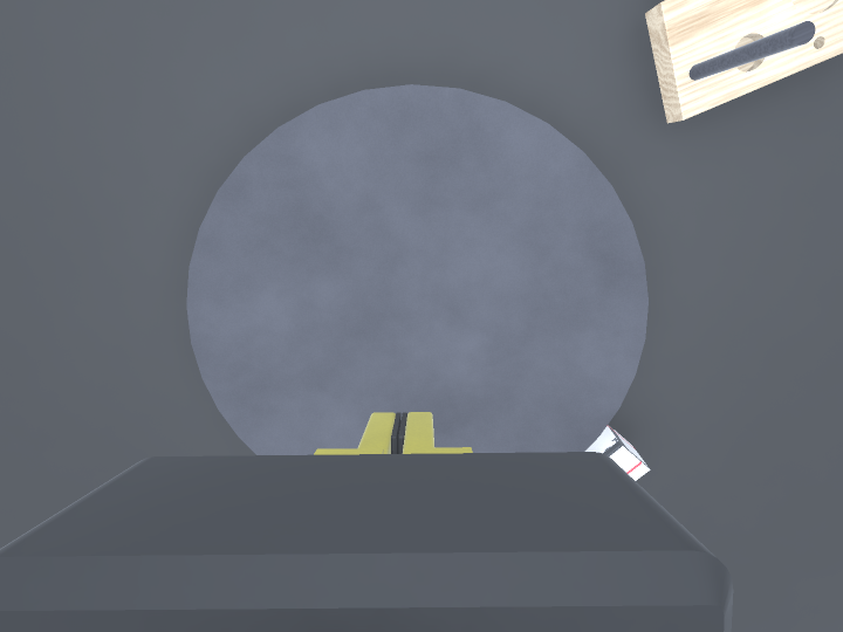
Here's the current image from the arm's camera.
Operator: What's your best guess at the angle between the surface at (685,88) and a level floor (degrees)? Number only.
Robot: 1
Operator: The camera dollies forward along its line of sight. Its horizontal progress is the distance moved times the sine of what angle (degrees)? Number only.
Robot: 19
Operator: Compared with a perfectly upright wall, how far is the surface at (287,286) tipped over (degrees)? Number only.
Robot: 73
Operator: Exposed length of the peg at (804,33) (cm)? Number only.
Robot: 6.0
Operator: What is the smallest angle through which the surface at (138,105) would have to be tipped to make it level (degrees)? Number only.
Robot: 0
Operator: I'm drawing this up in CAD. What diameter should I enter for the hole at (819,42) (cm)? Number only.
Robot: 0.5
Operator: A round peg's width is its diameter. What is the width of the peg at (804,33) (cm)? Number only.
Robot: 0.7
